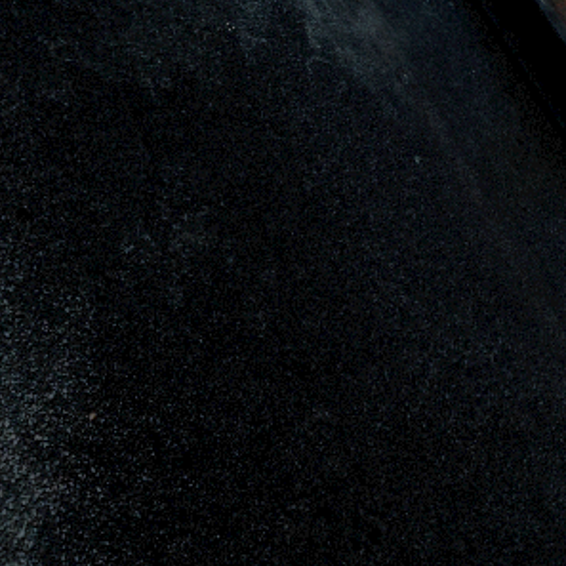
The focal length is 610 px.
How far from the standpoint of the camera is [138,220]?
2376 millimetres

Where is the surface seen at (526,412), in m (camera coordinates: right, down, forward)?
(1.17, 0.62, 2.75)

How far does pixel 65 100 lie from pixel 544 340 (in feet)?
8.23

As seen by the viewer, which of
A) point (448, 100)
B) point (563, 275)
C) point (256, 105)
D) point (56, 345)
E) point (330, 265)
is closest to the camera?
point (56, 345)

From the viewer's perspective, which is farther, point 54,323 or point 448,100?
point 448,100

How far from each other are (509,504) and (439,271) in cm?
119

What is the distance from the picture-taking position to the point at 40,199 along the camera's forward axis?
2239mm

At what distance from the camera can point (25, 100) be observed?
2469 millimetres

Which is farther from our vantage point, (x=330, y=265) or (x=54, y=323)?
(x=330, y=265)

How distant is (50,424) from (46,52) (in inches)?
62.7

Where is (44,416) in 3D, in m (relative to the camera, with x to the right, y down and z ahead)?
(-0.68, 0.40, 1.80)

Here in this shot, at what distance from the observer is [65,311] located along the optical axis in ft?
6.65

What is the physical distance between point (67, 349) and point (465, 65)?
3739 millimetres

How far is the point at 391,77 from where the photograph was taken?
12.9ft

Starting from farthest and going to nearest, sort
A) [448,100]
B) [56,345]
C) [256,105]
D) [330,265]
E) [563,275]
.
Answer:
[448,100] > [563,275] > [256,105] > [330,265] > [56,345]

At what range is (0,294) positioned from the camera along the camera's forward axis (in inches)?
77.5

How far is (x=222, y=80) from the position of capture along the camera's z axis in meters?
3.10

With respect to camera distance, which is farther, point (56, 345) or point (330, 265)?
point (330, 265)

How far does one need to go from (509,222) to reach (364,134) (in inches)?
40.9

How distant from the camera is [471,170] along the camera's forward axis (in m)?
3.77

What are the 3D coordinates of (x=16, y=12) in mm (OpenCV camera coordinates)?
(-1046, -1053, 2716)

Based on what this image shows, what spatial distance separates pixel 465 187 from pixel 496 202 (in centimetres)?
24

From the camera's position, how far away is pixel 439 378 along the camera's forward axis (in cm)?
262
